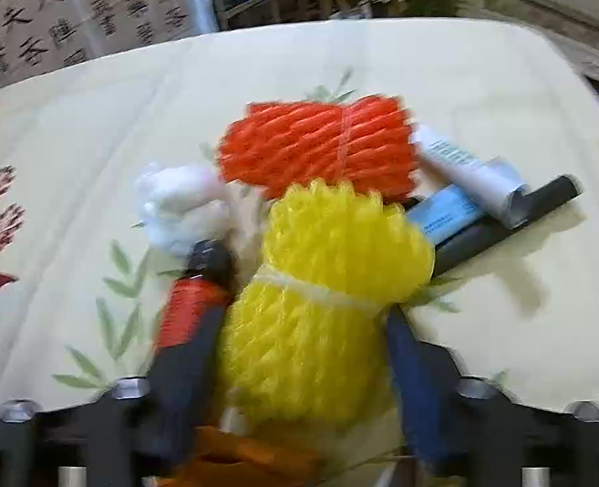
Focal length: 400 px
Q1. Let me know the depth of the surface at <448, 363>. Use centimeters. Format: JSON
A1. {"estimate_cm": 8.8}

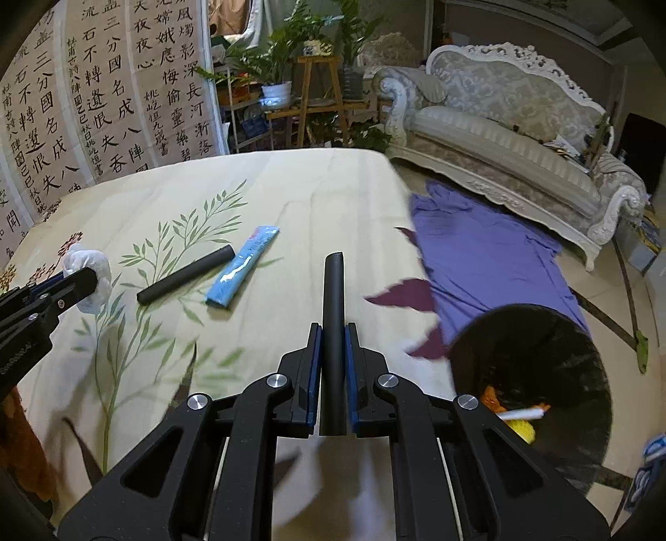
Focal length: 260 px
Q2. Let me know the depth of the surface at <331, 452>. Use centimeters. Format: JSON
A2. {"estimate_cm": 10.3}

